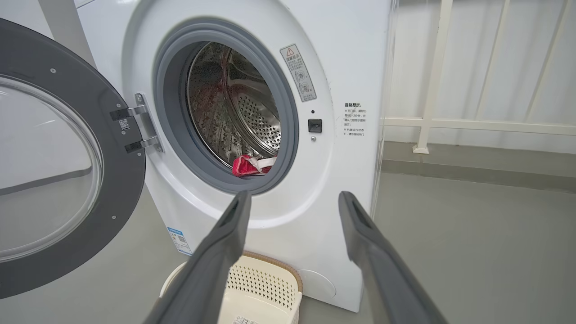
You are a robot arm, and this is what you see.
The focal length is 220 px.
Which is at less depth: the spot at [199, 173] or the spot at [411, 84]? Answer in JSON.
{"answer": "spot at [199, 173]"}
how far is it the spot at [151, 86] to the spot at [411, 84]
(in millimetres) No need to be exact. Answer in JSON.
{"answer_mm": 1201}
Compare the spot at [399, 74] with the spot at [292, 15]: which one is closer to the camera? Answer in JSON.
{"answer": "spot at [292, 15]"}
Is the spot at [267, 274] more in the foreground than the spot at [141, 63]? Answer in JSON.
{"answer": false}
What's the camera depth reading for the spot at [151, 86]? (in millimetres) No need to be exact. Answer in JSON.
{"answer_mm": 472}
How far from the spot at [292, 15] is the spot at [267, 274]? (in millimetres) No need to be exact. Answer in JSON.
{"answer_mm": 539}
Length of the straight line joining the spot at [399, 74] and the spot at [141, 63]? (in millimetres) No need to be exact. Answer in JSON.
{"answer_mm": 1175}
